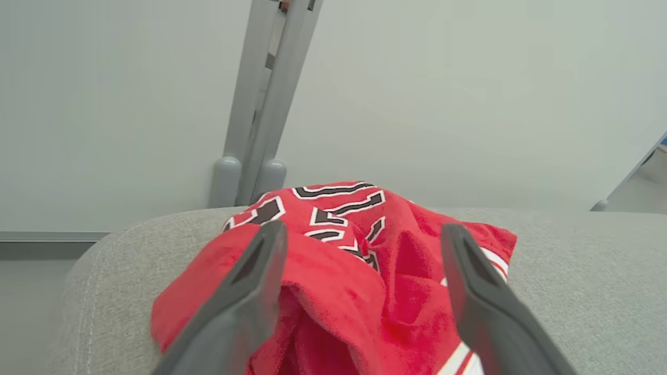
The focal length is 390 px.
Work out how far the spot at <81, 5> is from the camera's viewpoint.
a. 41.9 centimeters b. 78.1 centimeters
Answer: a.
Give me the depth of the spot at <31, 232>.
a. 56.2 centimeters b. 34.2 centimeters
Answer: a.
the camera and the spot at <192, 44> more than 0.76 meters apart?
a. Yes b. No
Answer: b.
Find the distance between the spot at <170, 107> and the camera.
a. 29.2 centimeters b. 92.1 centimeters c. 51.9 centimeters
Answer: c.
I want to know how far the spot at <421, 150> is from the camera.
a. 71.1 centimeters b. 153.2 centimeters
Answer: a.
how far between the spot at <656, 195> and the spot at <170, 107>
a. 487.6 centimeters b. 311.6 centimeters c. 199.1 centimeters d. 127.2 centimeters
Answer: b.
